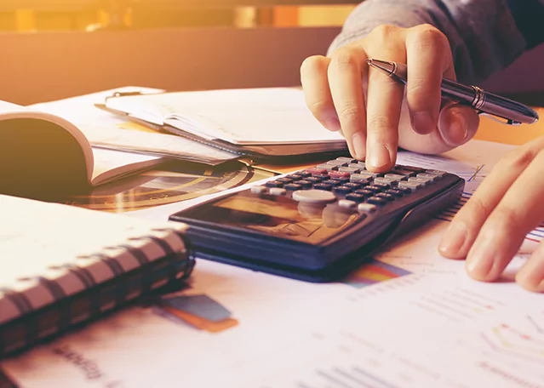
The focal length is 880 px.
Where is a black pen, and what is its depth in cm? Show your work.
Pixel: (468, 96)
Endpoints: (366, 60), (536, 120)
Size in the image = √((536 - 366)² + (120 - 60)²) = 180 px
Real size ≈ 9.4 cm
Distance from the camera = focal length × real size / size in the image = 880 × 9.4 / 180 = 46.0 cm
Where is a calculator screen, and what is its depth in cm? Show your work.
Pixel: (277, 216)
Endpoints: (186, 213), (359, 218)
Size in the image = √((359 - 186)² + (218 - 213)²) = 173 px
Real size ≈ 6.7 cm
Distance from the camera = focal length × real size / size in the image = 880 × 6.7 / 173 = 34.1 cm
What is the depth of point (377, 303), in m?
0.305
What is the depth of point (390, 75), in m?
0.437
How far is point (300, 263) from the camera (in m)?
0.317
